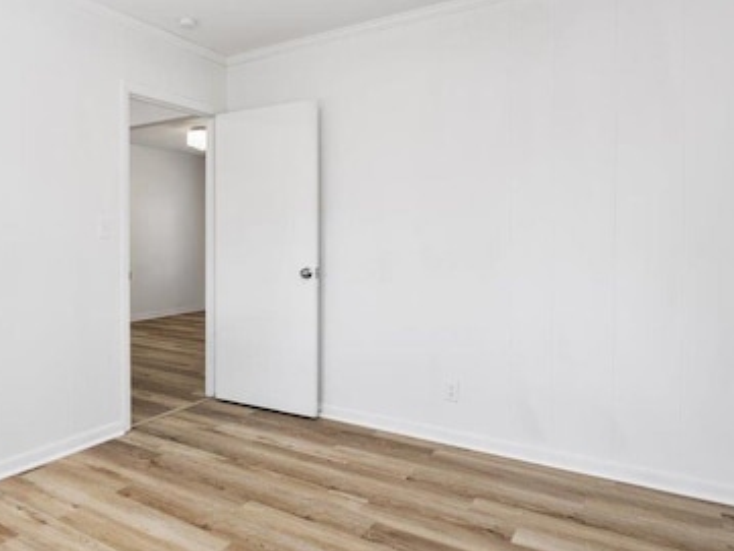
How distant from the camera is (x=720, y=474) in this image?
292 cm

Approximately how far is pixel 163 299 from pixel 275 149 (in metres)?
4.87

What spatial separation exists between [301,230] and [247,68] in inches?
53.3

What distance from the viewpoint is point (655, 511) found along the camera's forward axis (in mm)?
2765

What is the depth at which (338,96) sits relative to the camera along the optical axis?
11.9ft

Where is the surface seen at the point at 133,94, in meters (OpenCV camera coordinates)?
(-1.47, -1.14, 3.21)

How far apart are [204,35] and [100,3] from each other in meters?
0.75

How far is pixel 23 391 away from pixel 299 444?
1.56 meters

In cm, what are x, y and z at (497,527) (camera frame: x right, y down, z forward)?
(50, 104, 248)

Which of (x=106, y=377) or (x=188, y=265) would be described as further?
(x=188, y=265)

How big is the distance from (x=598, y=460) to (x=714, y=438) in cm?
50

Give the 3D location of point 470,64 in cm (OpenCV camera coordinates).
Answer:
(56, -121, 328)

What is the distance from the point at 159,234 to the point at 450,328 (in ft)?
18.2

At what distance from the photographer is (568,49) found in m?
3.08

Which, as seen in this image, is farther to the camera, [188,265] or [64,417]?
[188,265]

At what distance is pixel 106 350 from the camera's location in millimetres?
3065

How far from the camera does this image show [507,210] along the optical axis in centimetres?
324

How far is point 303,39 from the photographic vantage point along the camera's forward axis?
3699 mm

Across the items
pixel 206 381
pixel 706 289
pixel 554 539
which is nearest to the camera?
pixel 554 539

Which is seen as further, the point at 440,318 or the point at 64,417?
the point at 440,318

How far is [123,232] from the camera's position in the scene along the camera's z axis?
123 inches

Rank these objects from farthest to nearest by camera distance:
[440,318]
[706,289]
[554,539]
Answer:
[440,318] → [706,289] → [554,539]

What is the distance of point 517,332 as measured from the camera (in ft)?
10.7
